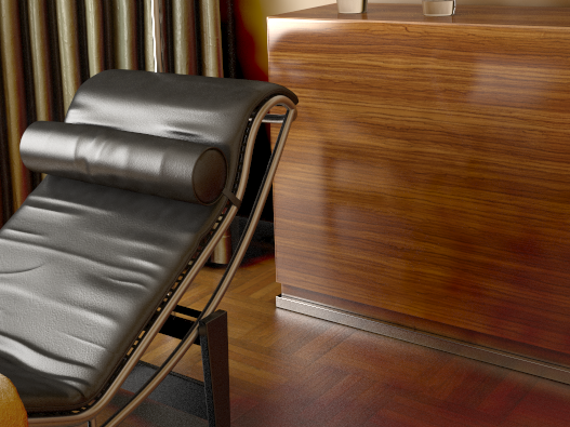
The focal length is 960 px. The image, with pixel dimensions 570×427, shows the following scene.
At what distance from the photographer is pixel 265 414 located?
242cm

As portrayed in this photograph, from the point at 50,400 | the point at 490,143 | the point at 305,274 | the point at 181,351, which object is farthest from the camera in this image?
the point at 305,274

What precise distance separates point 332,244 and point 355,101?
44 cm

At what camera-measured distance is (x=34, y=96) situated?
10.5 feet

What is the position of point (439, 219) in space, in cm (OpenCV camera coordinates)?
(40, 1, 261)

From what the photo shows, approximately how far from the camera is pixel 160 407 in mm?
2451

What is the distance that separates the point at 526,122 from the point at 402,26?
396 mm

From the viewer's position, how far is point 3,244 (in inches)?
89.1

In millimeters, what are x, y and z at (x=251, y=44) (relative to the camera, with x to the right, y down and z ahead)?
(-114, -589, 3327)

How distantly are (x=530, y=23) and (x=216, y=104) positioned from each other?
80cm

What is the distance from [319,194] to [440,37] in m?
0.60

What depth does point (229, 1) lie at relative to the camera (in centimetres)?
333

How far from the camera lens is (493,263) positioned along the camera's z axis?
8.40 ft

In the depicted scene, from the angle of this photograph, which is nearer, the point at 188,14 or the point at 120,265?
the point at 120,265

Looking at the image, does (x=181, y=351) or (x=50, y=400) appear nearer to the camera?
(x=50, y=400)

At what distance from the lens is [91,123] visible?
2371 millimetres

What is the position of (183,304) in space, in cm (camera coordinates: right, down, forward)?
(-32, 28, 305)

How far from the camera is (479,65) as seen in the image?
2.42m

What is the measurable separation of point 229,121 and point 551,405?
1.04m

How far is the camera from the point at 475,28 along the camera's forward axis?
2.40m

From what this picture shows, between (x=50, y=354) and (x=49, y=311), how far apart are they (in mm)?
119

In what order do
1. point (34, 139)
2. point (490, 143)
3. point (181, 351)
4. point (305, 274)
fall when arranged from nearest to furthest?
point (181, 351), point (34, 139), point (490, 143), point (305, 274)

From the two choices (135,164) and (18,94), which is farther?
(18,94)
